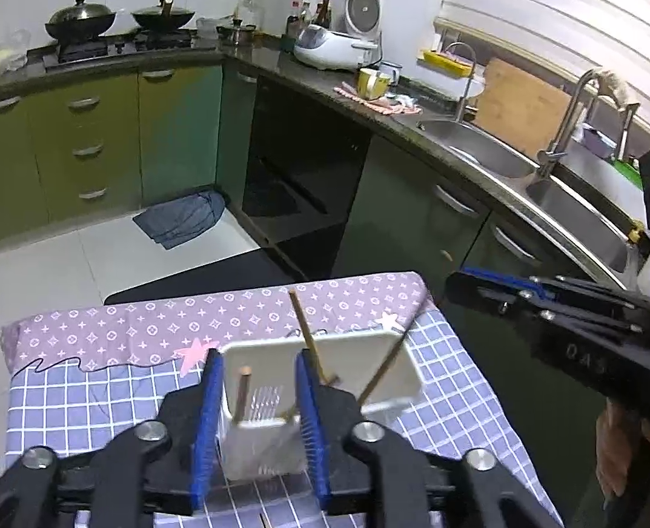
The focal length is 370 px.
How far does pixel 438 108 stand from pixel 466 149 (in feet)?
1.325

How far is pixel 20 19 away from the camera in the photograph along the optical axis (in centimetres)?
100.6

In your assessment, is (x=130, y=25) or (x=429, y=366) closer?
(x=429, y=366)

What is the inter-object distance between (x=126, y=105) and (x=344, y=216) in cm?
99.7

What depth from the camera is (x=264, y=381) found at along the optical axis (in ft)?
0.892

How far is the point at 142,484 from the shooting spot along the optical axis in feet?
0.183

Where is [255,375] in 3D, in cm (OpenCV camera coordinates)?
(-5.0, 8.3, 26.5)

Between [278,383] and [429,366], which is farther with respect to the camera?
[429,366]

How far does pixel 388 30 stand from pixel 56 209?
1.697m

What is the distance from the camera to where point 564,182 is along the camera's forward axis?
1065 mm

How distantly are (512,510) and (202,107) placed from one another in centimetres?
175.6

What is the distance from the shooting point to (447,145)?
94.8 cm

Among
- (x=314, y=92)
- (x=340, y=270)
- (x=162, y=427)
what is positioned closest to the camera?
(x=162, y=427)

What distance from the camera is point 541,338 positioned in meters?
0.132

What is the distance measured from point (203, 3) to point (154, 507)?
2250 millimetres

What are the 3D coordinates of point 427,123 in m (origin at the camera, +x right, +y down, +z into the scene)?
(0.332, -0.430, 1.072)

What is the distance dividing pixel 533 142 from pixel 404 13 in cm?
77.4

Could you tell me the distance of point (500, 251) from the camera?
2.686 feet

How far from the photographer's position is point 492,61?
1.165m

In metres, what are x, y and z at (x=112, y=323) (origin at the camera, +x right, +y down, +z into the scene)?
(-0.260, 0.075, 0.402)

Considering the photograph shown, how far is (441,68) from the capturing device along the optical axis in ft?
4.322

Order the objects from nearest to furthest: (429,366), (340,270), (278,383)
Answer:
(278,383)
(429,366)
(340,270)

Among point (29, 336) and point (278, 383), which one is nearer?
point (278, 383)
